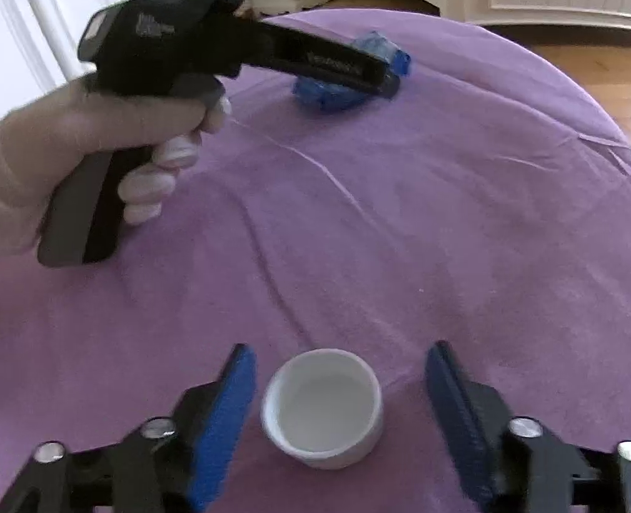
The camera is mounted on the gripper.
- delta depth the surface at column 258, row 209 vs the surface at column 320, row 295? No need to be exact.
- Depth difference is 0.04 meters.
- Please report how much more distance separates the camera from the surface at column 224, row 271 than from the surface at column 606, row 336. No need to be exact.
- Around 0.06 meters deeper.
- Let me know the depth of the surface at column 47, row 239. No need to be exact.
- Roughly 0.15 meters.
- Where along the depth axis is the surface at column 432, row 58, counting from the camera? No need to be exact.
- About 0.26 meters from the camera.
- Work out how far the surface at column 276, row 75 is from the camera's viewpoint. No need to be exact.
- Its depth is about 0.30 meters.
